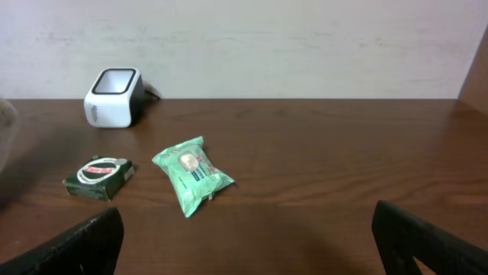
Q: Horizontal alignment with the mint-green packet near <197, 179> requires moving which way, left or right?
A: Pretty sure it's left.
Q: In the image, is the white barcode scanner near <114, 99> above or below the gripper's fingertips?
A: In the image, the white barcode scanner near <114, 99> is above the gripper's fingertips.
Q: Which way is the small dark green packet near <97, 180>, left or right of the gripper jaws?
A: Should be left.
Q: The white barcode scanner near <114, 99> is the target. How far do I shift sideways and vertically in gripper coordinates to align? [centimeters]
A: The gripper should go 24.0 cm left and 5.7 cm down.
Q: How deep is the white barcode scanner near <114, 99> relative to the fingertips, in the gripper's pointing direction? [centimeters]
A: Still 37.3 cm.
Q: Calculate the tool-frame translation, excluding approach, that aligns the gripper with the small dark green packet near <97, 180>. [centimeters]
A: It's 18.9 cm left and 11.3 cm down.
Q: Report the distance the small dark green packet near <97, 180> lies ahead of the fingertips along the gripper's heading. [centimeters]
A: Roughly 19.3 cm ahead of the tips.
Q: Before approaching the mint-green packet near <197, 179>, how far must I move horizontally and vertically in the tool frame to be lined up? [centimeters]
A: The alignment correction needed for the mint-green packet near <197, 179> in gripper coordinates is 5.8 cm left and 10.8 cm down.
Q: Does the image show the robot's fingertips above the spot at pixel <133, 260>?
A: Yes.
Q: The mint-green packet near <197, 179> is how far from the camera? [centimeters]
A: That's 31.4 cm.
